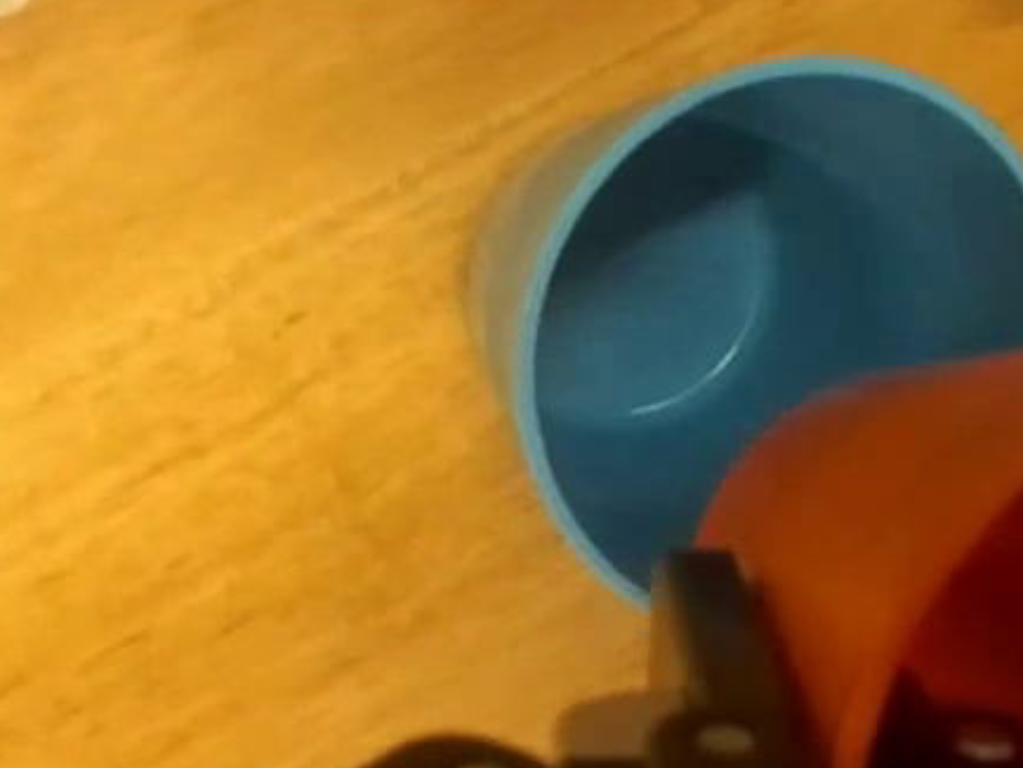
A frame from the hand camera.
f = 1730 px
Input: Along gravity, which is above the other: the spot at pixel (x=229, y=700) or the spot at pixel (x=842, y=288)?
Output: spot at pixel (x=842, y=288)
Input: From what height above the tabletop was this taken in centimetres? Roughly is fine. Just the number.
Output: 29
